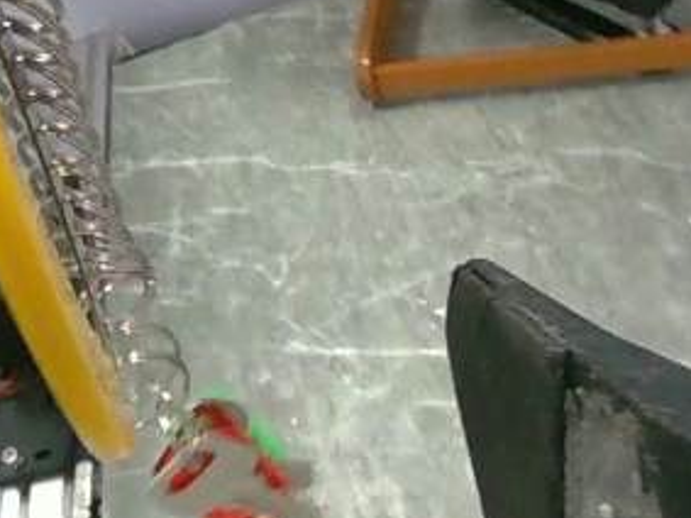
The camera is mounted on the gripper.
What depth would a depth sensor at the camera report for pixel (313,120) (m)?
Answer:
0.673 m
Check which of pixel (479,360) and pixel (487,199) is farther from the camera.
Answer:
pixel (487,199)
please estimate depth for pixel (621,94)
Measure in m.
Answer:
0.608 m
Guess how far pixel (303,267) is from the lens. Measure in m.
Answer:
0.605 m
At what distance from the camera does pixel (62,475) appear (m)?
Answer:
0.570 m
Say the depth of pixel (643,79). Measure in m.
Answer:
0.608 m
